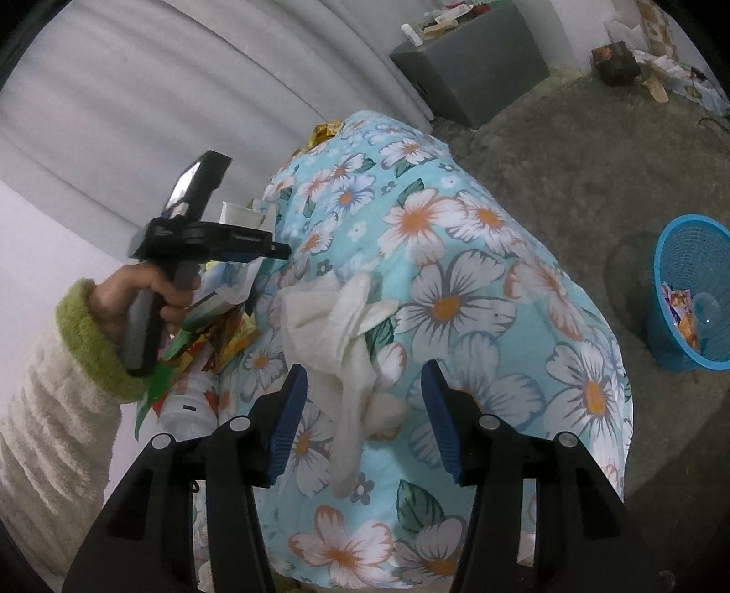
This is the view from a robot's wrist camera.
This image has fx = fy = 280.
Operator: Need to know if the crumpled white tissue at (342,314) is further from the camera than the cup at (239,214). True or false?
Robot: false
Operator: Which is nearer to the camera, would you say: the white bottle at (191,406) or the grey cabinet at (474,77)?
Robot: the white bottle
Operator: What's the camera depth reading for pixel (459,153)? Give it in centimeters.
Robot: roughly 92.5cm
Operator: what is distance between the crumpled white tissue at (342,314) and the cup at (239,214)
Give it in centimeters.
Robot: roughly 27.8cm
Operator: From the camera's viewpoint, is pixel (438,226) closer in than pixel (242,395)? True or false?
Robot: true
